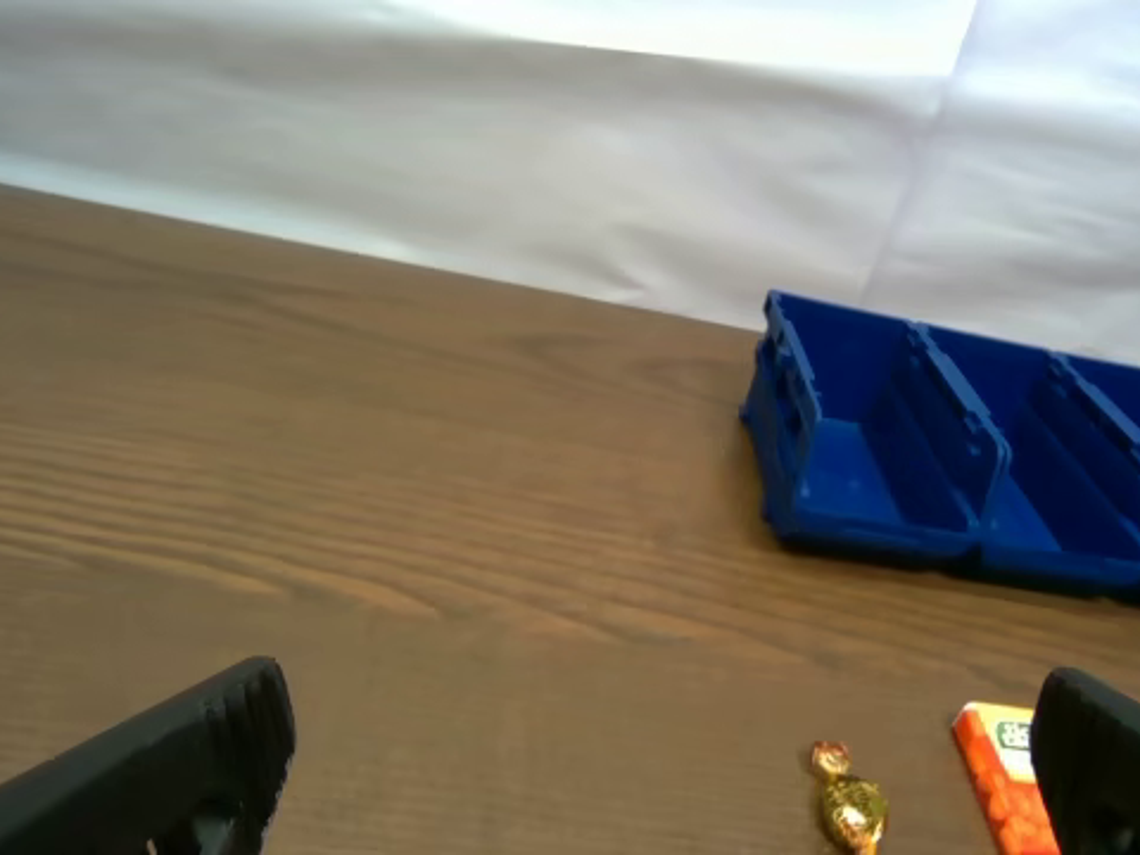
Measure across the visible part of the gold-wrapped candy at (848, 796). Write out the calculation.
Actual size ≈ 2.2 cm
Opposite edges: (821, 802), (879, 791)
Size in the image = sqrt((879 - 821)^2 + (802 - 791)^2) = 59 px
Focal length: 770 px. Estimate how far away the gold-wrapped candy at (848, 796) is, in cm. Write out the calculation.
Depth = focal length * actual size / size in the image = 770 * 2.2 / 59 = 28.7 cm
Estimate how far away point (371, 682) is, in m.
0.28
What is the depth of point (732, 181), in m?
0.55
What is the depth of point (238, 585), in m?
0.30
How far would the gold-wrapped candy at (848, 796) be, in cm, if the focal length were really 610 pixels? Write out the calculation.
Depth = focal length * actual size / size in the image = 610 * 2.2 / 59 = 22.7 cm
